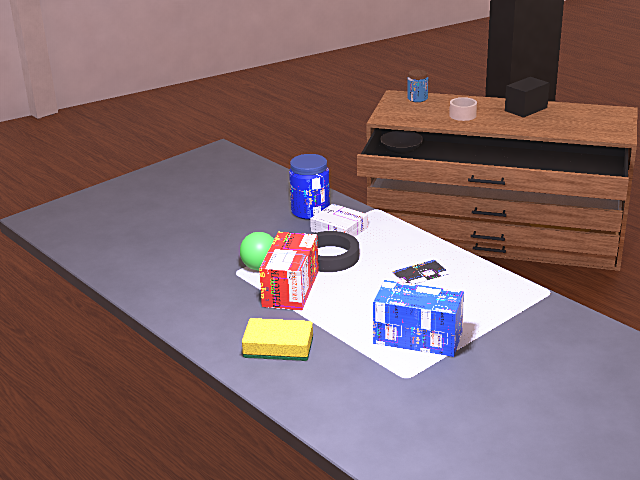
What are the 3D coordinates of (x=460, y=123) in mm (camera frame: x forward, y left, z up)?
(3380, -470, 389)

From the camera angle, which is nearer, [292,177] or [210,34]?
[292,177]

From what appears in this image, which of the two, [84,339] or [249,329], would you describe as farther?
[84,339]

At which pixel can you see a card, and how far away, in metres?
(421,272), 1.737 metres

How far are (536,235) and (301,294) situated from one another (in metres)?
1.863

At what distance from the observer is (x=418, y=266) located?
175.5 cm

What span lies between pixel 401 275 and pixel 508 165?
1654 millimetres

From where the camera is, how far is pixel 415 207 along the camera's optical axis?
340.5 centimetres

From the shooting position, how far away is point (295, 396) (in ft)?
4.765

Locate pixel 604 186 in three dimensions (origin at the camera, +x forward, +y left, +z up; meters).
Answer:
(3.046, -0.857, 0.161)

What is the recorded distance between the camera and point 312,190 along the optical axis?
1.884 meters

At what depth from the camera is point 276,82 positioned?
5.091 m

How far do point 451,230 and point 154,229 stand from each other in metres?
1.684

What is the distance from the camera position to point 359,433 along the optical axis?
137.8 centimetres

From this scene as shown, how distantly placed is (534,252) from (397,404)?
6.980ft

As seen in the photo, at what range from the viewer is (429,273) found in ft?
5.686

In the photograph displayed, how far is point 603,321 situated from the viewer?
1594 millimetres

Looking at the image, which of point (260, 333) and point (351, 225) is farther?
point (351, 225)
